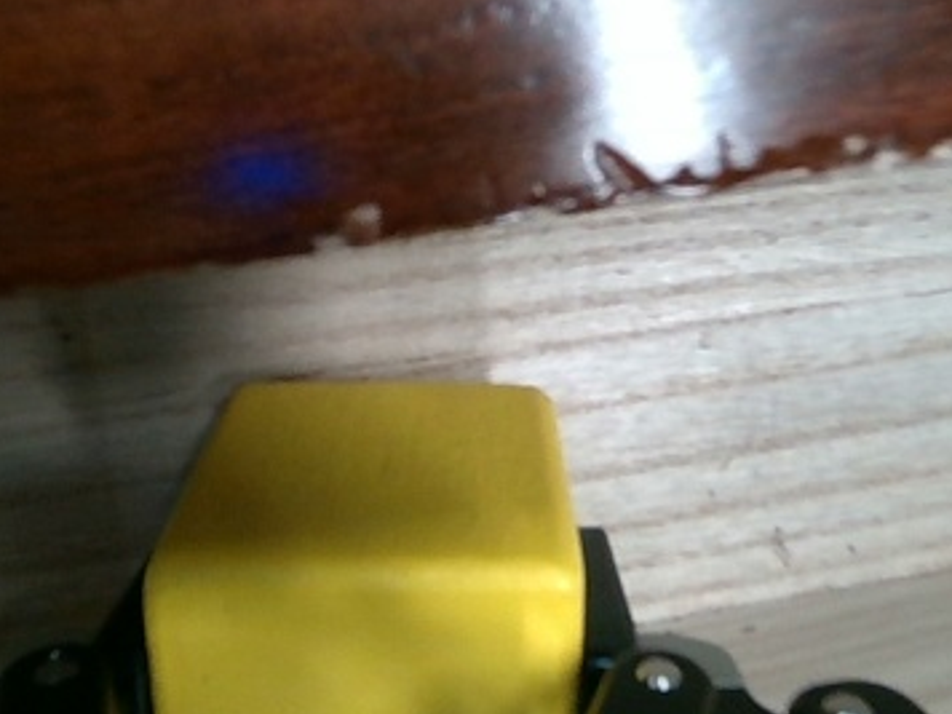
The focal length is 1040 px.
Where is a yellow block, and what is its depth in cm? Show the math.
Location: (367, 578)
Edges: (148, 613), (581, 613)
Apparent size = 581 - 148 = 433 px
Actual size ≈ 4.7 cm
Distance from the camera = focal length · actual size / apparent size = 1040 · 4.7 / 433 = 11.3 cm
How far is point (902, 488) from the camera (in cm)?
17.7
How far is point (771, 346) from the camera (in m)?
0.174
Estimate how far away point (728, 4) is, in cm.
10.2
